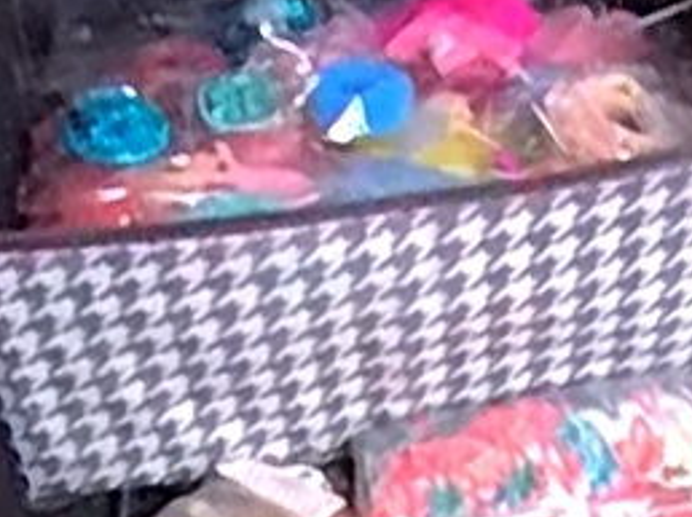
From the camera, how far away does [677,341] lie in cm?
77.7

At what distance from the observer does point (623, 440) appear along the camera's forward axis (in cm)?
73.3

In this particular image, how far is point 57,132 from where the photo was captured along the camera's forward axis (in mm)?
849

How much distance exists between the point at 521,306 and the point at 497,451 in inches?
2.66

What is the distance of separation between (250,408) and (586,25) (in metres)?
0.308

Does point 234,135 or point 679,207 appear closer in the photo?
point 679,207

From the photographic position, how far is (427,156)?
85.2 centimetres

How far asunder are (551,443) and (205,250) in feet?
0.598

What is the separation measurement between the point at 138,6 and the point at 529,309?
33.0cm

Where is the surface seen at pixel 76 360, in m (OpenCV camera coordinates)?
(-0.122, 0.046, 0.745)

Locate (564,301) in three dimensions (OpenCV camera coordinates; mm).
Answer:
(98, 19, 734)

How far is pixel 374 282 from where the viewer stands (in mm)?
714

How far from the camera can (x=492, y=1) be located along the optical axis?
950 mm

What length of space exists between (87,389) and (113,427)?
28 mm

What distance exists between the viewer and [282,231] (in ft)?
2.245

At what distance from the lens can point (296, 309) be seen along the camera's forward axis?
0.720m

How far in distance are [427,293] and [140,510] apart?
0.199 metres

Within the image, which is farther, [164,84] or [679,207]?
[164,84]

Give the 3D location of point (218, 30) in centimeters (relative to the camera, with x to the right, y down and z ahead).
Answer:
(-7.3, -13.1, 93.4)

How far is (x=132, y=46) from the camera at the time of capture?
0.931 meters
